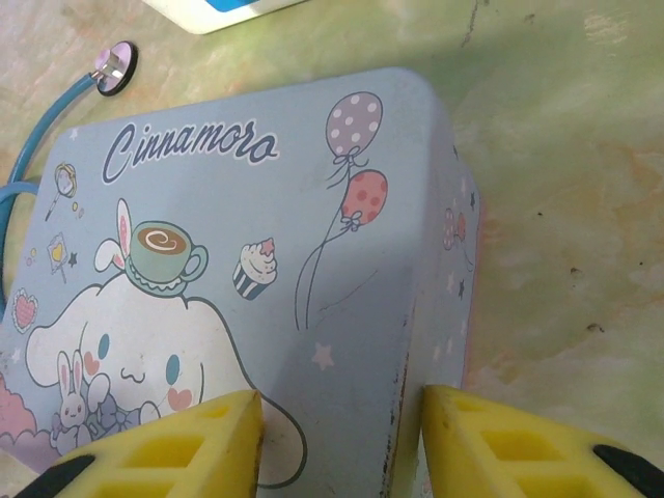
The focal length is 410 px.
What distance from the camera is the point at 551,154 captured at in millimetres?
146

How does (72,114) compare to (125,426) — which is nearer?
(125,426)

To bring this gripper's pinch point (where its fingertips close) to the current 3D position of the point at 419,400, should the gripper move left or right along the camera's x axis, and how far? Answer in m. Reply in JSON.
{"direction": "right", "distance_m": 0.018}

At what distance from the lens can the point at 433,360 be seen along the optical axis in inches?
3.96

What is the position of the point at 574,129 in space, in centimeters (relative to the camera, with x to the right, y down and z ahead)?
(8.6, -4.3, 14.4)

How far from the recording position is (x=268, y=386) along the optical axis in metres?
0.096

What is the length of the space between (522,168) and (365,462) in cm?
11.9

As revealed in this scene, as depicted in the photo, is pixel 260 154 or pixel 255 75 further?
pixel 255 75

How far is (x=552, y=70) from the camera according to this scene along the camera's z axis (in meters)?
0.152

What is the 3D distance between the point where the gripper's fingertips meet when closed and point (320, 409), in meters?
0.007

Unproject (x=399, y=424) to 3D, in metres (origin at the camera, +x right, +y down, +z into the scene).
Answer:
(0.013, 0.036, 0.083)

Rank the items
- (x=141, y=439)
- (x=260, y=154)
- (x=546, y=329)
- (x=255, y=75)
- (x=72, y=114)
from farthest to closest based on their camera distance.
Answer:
(x=72, y=114) → (x=255, y=75) → (x=546, y=329) → (x=260, y=154) → (x=141, y=439)

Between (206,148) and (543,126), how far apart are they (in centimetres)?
12.1

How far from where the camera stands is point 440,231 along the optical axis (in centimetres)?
10.0

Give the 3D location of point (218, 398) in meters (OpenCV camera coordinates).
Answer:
(-0.025, 0.031, 0.085)

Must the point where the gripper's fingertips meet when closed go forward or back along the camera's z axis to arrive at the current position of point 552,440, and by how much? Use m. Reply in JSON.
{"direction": "back", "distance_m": 0.027}

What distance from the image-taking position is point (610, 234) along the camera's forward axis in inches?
5.18

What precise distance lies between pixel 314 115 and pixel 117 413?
105 mm

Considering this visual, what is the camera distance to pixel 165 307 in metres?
0.119

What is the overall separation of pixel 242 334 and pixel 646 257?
0.411ft

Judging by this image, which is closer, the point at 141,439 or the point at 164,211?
the point at 141,439

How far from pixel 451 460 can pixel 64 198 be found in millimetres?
167

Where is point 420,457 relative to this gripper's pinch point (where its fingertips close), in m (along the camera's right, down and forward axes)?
(0.019, 0.014, 0.005)

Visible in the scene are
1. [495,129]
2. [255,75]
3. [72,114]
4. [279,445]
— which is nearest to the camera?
[279,445]

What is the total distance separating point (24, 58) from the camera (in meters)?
0.416

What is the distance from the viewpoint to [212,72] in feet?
0.835

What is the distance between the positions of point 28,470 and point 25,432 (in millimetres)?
161
